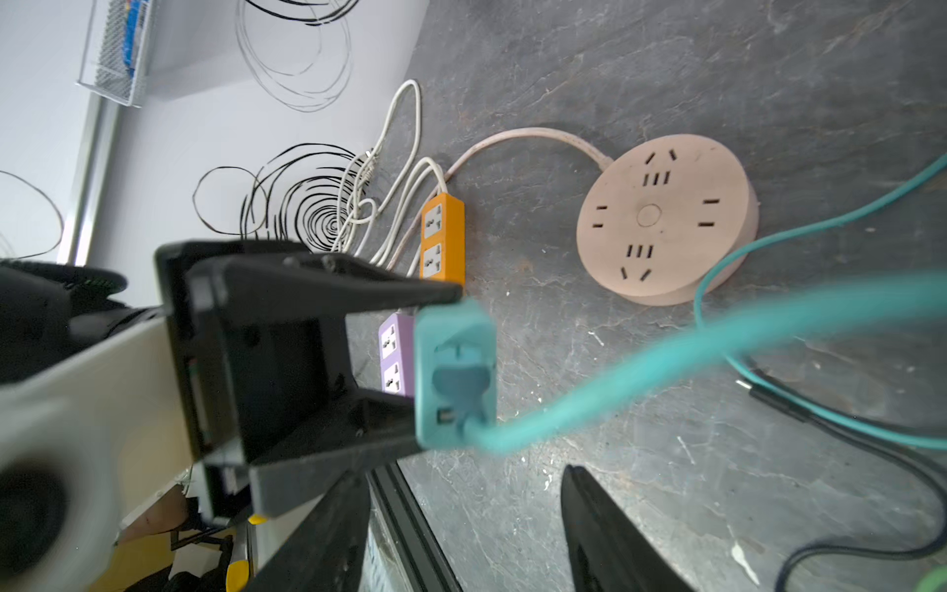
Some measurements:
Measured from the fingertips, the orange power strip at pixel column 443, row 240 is 30.7 centimetres away.
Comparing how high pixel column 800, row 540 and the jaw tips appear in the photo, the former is lower.
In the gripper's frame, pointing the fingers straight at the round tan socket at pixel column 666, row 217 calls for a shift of 12.8 centimetres to the right and 3.5 centimetres up.
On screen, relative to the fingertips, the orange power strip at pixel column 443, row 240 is higher.
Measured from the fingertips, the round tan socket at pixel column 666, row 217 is 19.3 centimetres away.
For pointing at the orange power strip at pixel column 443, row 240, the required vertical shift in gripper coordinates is down.
